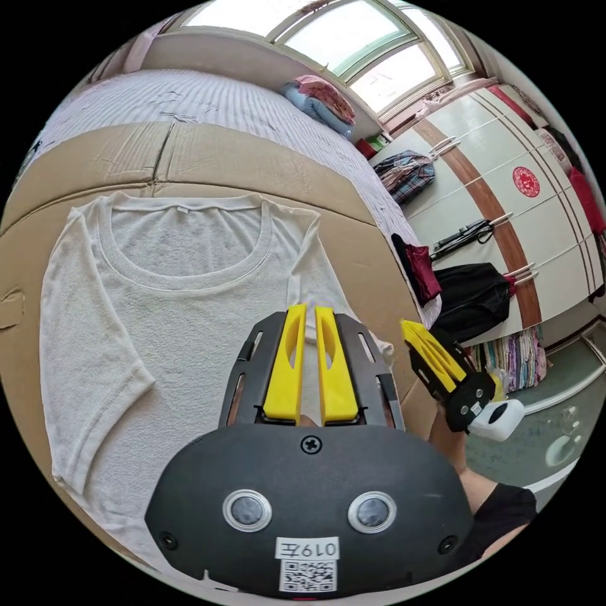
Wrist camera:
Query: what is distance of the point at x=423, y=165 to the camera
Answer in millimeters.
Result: ~1415 millimeters
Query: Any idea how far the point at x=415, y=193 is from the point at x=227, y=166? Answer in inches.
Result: ~88.6 inches
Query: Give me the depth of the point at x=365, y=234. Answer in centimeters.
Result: ~58.0 centimeters
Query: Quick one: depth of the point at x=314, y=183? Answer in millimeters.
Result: ~493 millimeters
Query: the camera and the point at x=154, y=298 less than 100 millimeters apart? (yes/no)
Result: No
